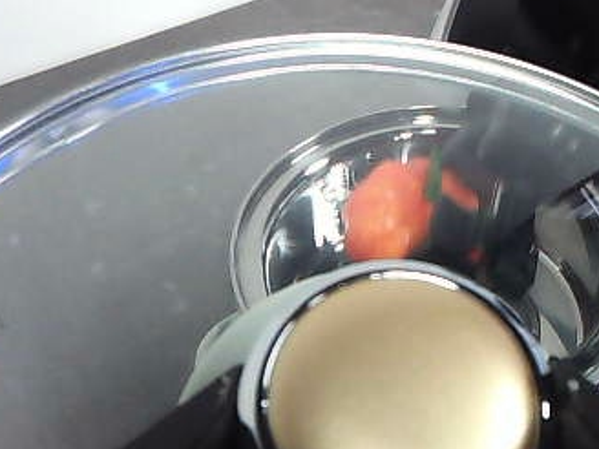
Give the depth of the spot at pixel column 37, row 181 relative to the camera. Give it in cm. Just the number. 18.8
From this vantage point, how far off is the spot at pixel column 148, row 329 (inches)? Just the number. 8.0
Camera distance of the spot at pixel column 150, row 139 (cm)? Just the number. 19.4
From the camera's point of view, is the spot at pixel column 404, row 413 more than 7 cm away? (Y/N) Y
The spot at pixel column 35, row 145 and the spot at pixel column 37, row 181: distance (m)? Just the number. 0.008
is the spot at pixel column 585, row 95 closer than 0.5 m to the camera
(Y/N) Y
